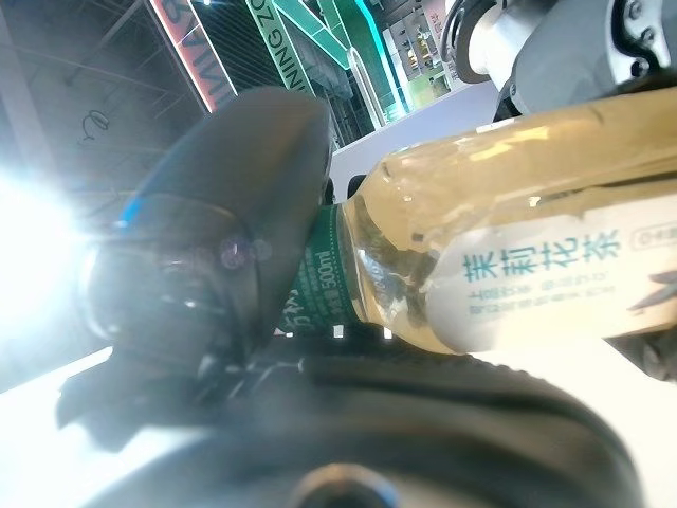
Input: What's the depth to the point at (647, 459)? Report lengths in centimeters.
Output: 22.9 centimeters
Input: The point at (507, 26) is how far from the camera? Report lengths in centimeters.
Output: 18.1 centimeters
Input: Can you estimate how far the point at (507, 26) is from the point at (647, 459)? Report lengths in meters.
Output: 0.313 meters
